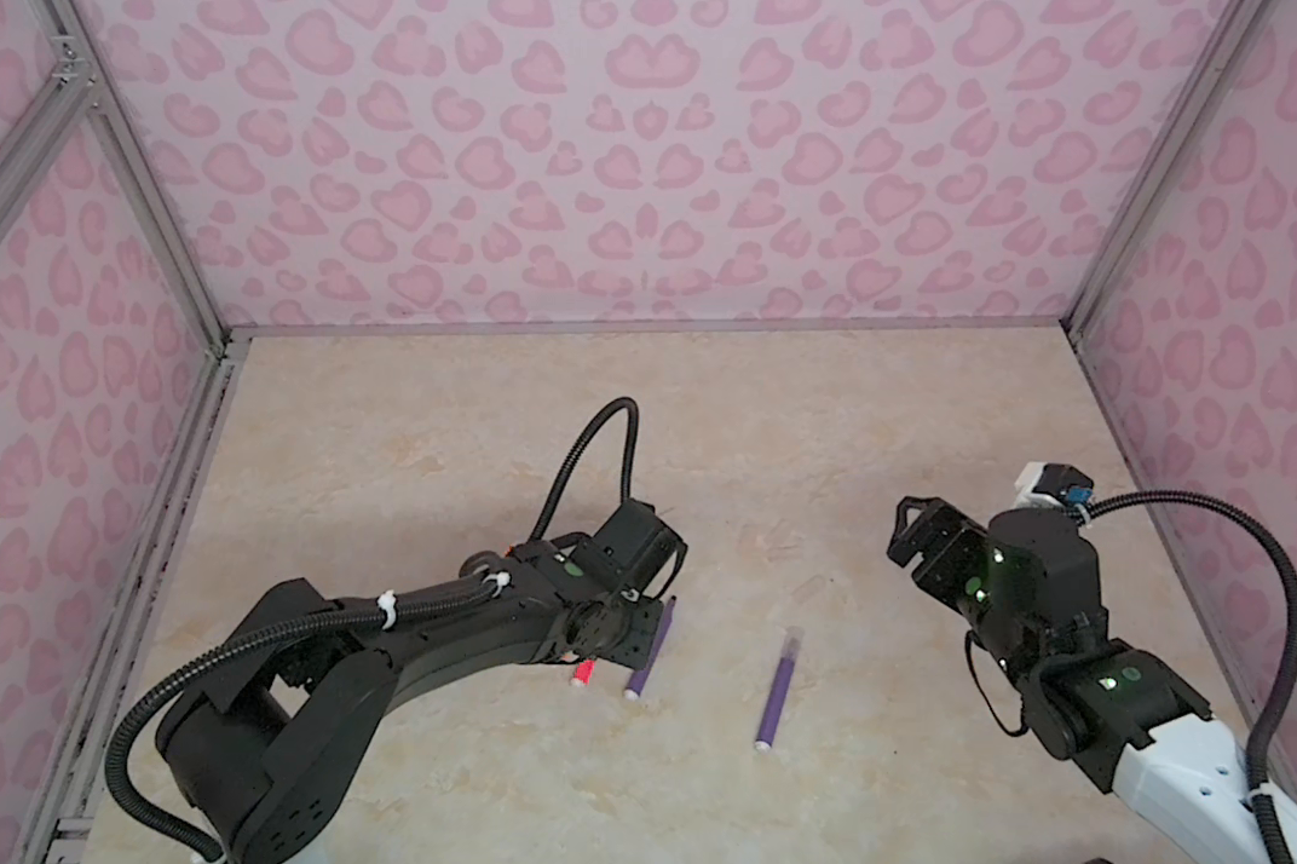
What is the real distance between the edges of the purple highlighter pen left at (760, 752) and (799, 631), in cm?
13.3
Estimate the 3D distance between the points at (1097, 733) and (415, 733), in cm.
59.9
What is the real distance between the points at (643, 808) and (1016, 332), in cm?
81.6
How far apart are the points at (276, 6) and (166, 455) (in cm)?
57.0
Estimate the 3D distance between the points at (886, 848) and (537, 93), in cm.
83.8
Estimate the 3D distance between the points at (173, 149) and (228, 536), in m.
0.454
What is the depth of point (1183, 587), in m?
1.017
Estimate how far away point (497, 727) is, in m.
0.889
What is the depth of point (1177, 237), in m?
1.071
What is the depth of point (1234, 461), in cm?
98.9
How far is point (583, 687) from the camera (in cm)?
90.7
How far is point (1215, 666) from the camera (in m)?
0.942
